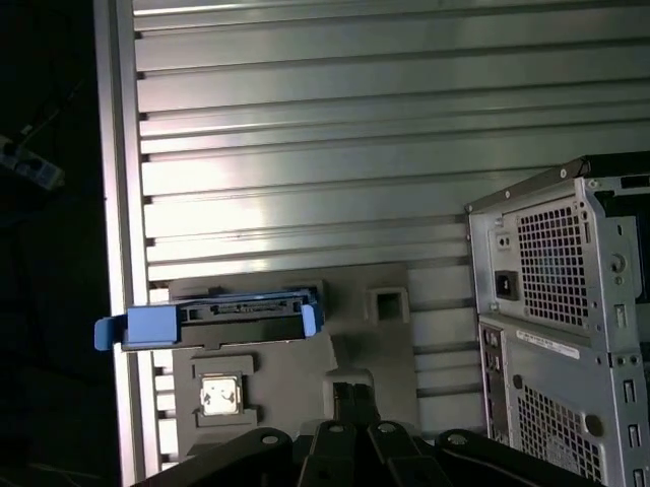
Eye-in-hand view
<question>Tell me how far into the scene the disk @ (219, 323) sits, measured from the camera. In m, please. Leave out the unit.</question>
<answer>0.216</answer>
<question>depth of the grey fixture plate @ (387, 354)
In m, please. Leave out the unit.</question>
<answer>0.366</answer>
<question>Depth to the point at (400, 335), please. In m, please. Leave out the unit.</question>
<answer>0.367</answer>
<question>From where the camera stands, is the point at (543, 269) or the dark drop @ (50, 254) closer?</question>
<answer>point at (543, 269)</answer>
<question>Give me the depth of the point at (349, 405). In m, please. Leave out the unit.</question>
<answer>0.140</answer>
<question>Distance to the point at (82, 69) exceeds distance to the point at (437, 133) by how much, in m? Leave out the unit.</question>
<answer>0.838</answer>
